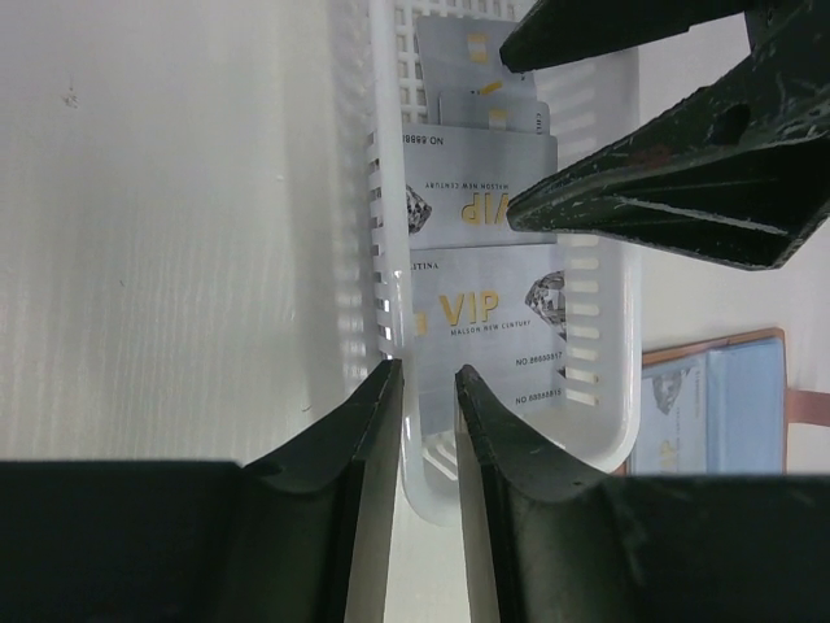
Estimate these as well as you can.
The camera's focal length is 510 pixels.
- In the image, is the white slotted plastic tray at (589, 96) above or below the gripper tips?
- above
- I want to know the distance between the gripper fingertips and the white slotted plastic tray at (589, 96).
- about 13.6 cm
